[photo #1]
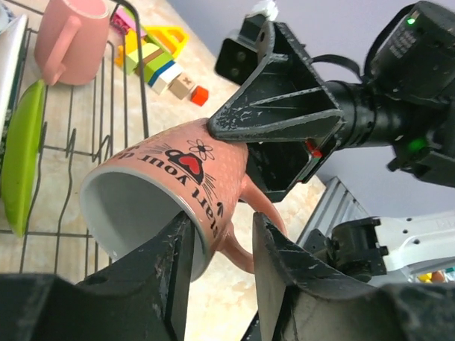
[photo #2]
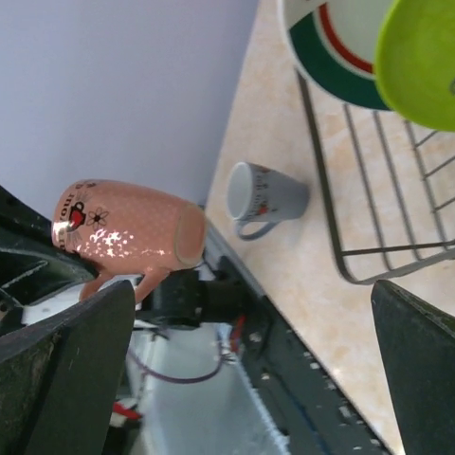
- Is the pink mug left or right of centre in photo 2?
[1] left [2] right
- [1]
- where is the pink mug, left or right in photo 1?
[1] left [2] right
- [1]
